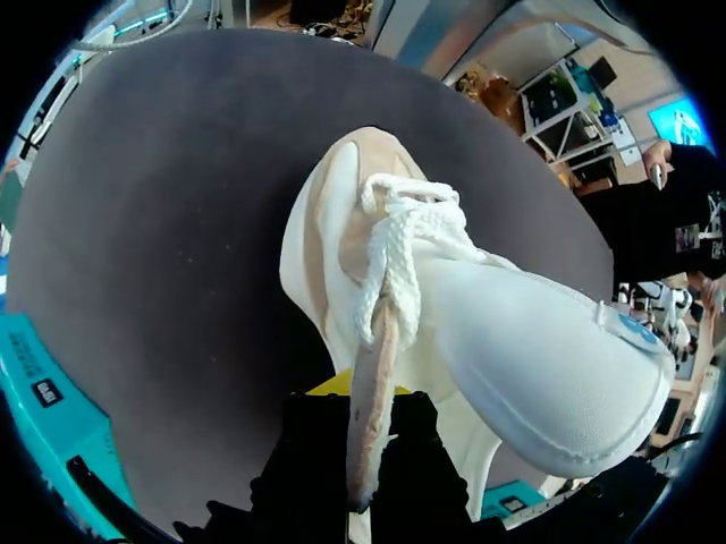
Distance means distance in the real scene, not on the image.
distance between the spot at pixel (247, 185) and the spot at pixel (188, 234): 7.7 centimeters.
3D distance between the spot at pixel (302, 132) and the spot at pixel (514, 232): 30.4 centimeters.
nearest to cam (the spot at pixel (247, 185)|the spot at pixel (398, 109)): The spot at pixel (247, 185).
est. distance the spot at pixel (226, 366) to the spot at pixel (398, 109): 35.6 centimeters.
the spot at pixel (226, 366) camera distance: 19.6 centimeters.
